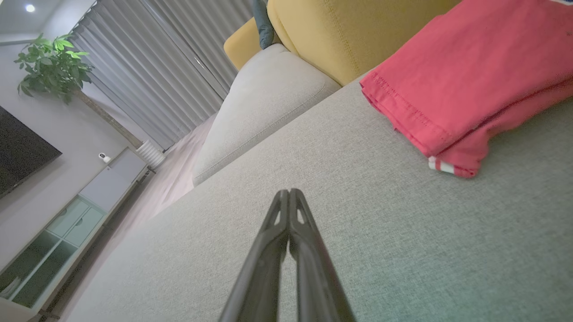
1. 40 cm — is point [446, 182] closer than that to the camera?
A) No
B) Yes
B
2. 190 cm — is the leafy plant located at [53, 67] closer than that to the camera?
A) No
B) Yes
A
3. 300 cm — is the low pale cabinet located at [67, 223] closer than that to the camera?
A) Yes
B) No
A
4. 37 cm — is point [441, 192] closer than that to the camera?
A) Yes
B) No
A
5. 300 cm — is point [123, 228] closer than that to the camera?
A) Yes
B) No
A
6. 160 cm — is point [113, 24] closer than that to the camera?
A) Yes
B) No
B
